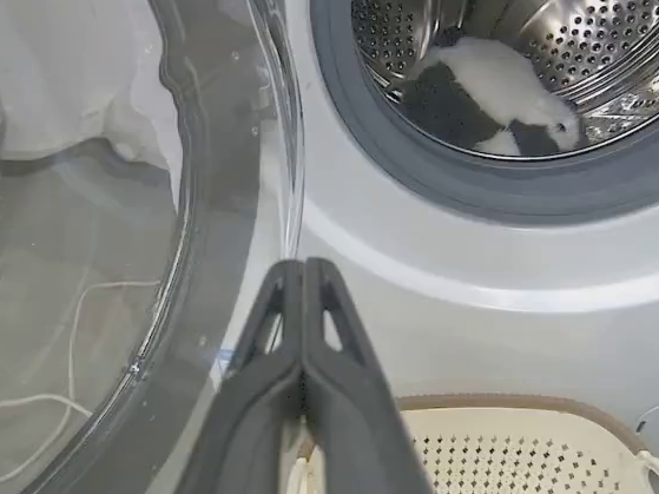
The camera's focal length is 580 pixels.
What's the depth to the spot at pixel (493, 427) in inches? Format: JSON
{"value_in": 21.6}
Work out how far the spot at pixel (382, 282) is from the camera's viewpoint. Answer in inches. Format: JSON
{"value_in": 20.1}
Tell me whether the spot at pixel (606, 57) is closer to the camera than the spot at pixel (632, 369). Format: JSON
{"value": false}
What depth would a depth sensor at the camera report for the spot at pixel (581, 87) in inches? Format: JSON
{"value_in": 27.1}
the spot at pixel (417, 344) vs the spot at pixel (409, 45), which is further away
Format: JSON
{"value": "spot at pixel (409, 45)"}
